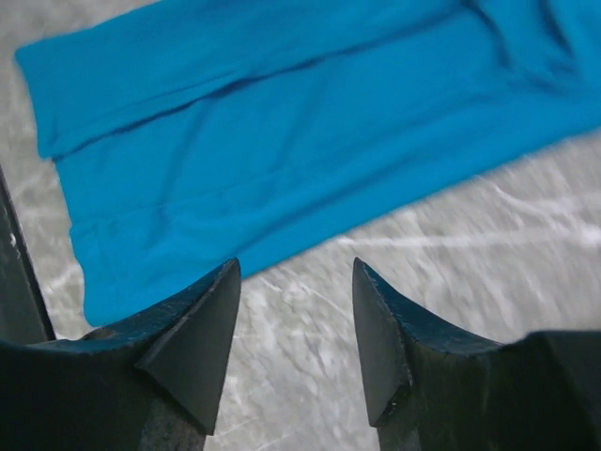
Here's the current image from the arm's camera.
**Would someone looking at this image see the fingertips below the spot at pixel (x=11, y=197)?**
yes

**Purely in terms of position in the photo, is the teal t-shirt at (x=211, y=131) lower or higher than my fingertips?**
higher

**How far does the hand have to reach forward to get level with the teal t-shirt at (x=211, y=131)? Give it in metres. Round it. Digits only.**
0.17

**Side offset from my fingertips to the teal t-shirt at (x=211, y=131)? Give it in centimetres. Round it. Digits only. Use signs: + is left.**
8

